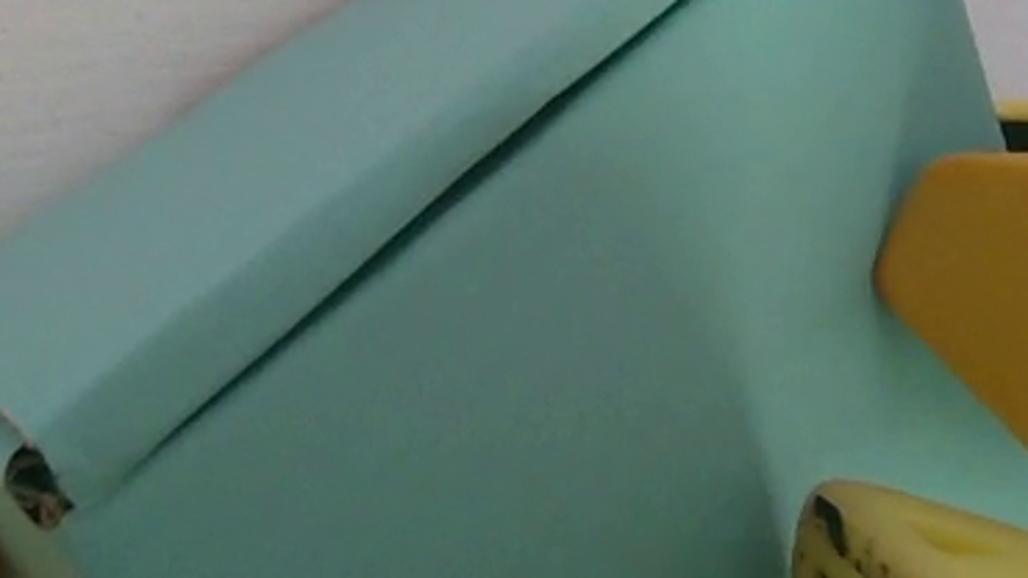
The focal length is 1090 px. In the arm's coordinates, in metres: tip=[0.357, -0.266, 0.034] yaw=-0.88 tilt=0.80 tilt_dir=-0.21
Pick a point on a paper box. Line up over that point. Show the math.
Paper box: pixel (384, 429)
Spot straight below the gripper: (401, 543)
Offset right in the image ≈ -0.012 m
Offset up in the image ≈ 0.014 m
Image right, in the arm's axes = (cos(yaw), sin(yaw)) = (cos(-0.88), sin(-0.88)) = (0.637, -0.771)
Image up, in the arm's axes = (-sin(yaw), cos(yaw)) = (0.771, 0.637)
Move = offset right × image right + offset up × image up = -0.012 × (0.637, -0.771) + 0.014 × (0.771, 0.637) = (0.003, 0.018) m
Target = tip + move = (0.357, -0.266) + (0.003, 0.018) = (0.360, -0.248) m
Length of the move = √(0.003² + 0.018²) = 0.018 m
Lined up already (within 0.02 m)? 0.018 < 0.02, so yes
